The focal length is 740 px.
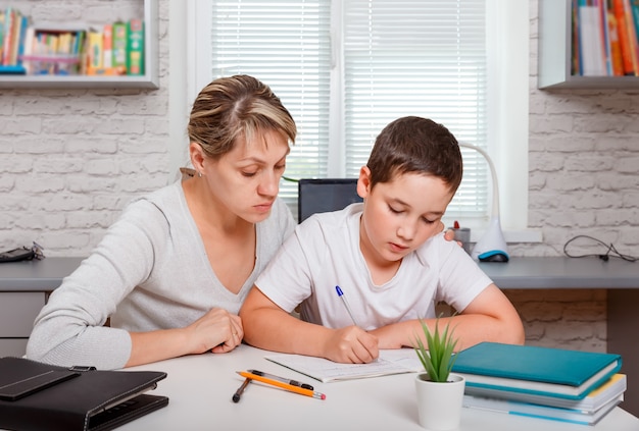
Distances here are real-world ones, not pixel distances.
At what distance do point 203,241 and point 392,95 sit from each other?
1.86 metres

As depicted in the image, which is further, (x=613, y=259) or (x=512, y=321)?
(x=613, y=259)

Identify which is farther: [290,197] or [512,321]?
[290,197]

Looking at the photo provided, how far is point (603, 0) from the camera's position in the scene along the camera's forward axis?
9.69 feet

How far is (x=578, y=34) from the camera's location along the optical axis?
2930 mm

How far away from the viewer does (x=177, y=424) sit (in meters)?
0.98

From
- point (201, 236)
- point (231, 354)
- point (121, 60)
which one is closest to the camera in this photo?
point (231, 354)

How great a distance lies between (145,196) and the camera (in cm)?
163

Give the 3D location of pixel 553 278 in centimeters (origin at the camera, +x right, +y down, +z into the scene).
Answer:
(79, 21, 249)

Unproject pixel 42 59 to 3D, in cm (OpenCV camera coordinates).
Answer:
(-109, -61, 292)

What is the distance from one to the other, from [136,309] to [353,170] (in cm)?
178

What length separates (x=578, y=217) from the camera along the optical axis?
328 cm

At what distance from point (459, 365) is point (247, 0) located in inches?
101

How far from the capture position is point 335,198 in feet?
9.65

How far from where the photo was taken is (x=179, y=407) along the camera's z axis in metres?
1.05

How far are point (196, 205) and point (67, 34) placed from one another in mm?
1623

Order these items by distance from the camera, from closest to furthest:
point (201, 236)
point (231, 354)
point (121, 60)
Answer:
point (231, 354)
point (201, 236)
point (121, 60)

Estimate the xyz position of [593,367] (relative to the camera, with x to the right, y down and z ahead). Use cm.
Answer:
(39, 21, 104)

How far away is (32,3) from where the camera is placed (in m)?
3.12

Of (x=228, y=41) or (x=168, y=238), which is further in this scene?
(x=228, y=41)

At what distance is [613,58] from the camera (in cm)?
294

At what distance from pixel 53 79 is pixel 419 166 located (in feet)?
6.40

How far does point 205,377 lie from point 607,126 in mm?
2601
